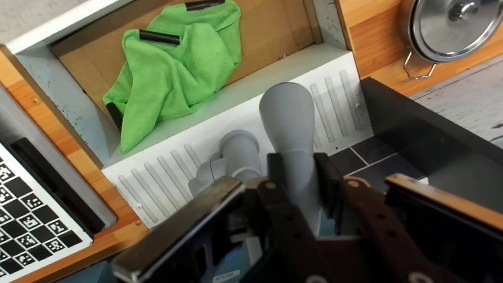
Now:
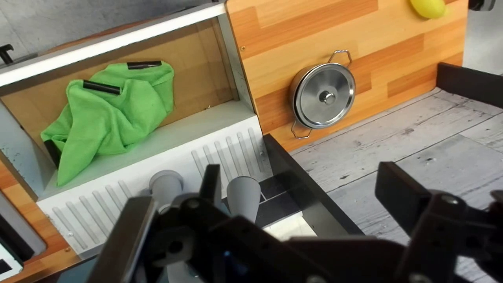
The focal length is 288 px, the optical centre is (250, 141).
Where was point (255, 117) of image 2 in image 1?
[350, 54]
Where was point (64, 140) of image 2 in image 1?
[126, 102]
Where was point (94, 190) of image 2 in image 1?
[159, 155]
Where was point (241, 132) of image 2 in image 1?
[331, 76]
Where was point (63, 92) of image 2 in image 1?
[119, 47]
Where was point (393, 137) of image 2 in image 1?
out of view
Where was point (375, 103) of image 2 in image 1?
out of view
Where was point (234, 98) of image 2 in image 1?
[316, 40]
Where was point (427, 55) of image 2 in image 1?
out of view
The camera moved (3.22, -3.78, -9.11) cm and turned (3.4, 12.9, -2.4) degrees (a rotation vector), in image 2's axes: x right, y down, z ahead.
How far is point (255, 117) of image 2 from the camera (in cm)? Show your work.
Same point in image 1: (350, 54)
Lens distortion: small
With the camera's turn undone = (350, 54) rotated by (-3.4, -12.9, 2.4) degrees = (284, 79)
Parallax in y = 79 - 117 = -38 px
Pixels from centre = 79 - 141 = -62 px
Depth = (focal length × move down - pixels from centre × move ahead) / parallax = (288 × (-3.78) - (-62) × (-9.11)) / (-38) = (-1088.64 - 564.82) / (-38) = -1653.46 / (-38) = 43.5 cm
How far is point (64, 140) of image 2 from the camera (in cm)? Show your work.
Same point in image 1: (126, 102)
Lens distortion: small
With the camera's turn undone = (126, 102) rotated by (-3.4, -12.9, 2.4) degrees = (42, 108)
Parallax in y = 108 - 140 = -32 px
Pixels from centre = 108 - 141 = -33 px
Depth = (focal length × move down - pixels from centre × move ahead) / parallax = (288 × (-3.78) - (-33) × (-9.11)) / (-32) = (-1088.64 - 300.63) / (-32) = -1389.27 / (-32) = 43.4 cm
